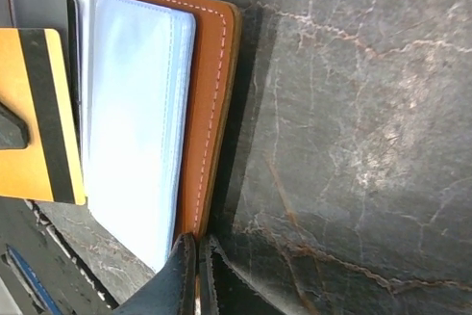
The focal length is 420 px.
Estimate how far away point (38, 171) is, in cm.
20.7
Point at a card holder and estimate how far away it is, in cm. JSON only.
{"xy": [141, 30], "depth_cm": 13.7}
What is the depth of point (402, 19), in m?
0.090
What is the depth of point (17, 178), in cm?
21.3
